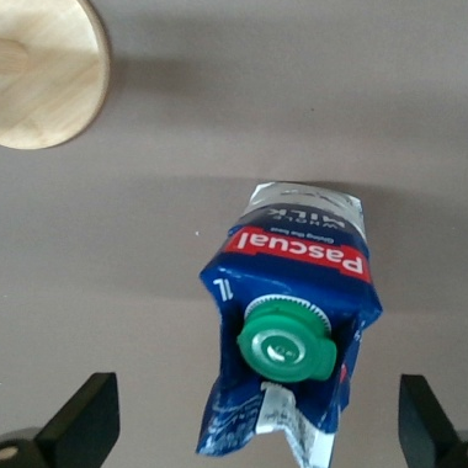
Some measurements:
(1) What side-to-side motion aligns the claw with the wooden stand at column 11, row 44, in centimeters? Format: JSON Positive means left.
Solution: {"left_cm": 16.9}
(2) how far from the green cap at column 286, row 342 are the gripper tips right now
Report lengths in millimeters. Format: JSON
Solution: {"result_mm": 23}
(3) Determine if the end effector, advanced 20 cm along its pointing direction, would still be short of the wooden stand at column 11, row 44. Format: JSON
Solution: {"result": false}
